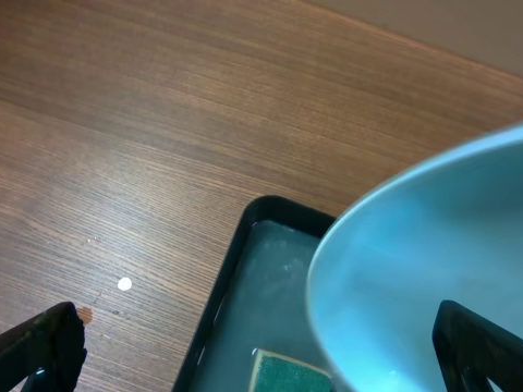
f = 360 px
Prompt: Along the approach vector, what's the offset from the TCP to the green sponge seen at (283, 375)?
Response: 113mm forward.

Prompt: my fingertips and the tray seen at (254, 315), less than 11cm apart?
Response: no

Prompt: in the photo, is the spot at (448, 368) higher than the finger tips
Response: No.

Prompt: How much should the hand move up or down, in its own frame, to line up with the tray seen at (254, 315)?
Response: 144mm down.

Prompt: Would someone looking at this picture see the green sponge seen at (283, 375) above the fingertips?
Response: No.

